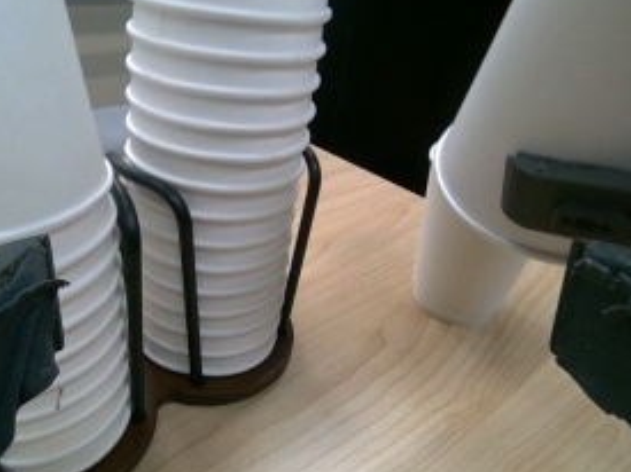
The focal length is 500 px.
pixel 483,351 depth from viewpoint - 33.9 cm
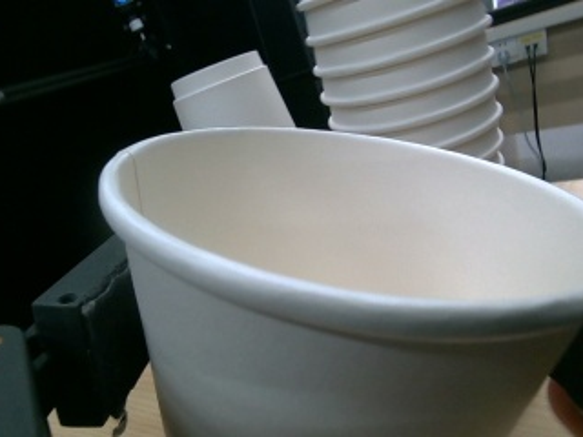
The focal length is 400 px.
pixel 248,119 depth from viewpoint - 23.3 cm
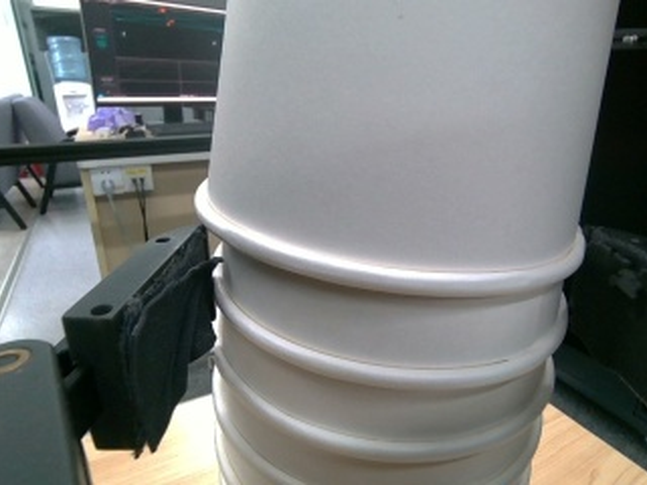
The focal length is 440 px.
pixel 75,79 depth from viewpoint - 367.1 cm
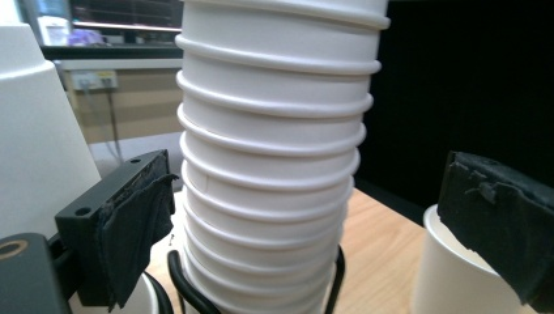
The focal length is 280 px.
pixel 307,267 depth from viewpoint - 12.9 cm
